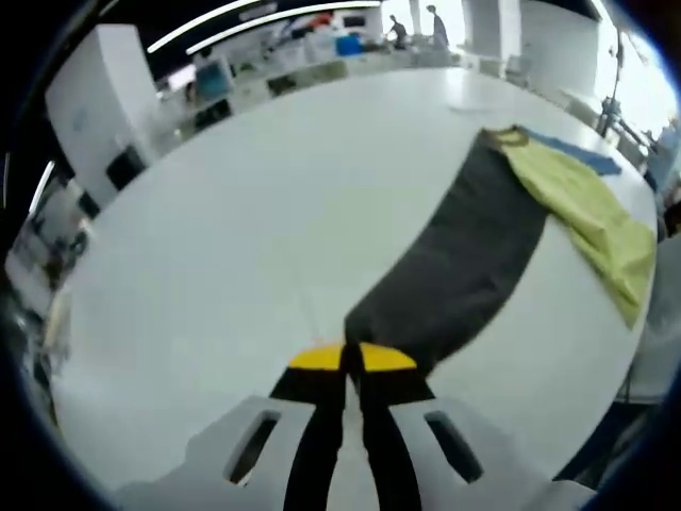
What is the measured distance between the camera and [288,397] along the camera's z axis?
6.3 centimetres

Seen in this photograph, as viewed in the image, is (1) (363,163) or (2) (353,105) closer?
(1) (363,163)

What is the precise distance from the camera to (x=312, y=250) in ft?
0.771

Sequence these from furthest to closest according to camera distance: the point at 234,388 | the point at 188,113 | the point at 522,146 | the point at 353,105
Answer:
the point at 188,113 > the point at 353,105 > the point at 522,146 > the point at 234,388

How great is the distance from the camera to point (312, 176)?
317mm

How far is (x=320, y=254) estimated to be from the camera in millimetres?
230

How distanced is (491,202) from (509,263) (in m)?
0.088

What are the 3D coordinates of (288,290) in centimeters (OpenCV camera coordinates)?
(-5.8, 3.9, 21.1)

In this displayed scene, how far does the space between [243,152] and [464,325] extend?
19.79 inches

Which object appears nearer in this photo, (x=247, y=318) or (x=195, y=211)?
(x=247, y=318)

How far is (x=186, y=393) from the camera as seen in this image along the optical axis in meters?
0.151

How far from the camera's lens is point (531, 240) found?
0.649ft

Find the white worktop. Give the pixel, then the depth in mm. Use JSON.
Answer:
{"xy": [234, 234], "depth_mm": 271}

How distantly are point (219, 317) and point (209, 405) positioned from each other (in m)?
0.094

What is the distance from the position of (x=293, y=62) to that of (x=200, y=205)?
2064mm

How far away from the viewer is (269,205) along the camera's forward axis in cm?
29.3

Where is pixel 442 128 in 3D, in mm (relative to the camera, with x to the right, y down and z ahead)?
(180, -235, 369)

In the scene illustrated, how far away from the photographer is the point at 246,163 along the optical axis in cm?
39.0
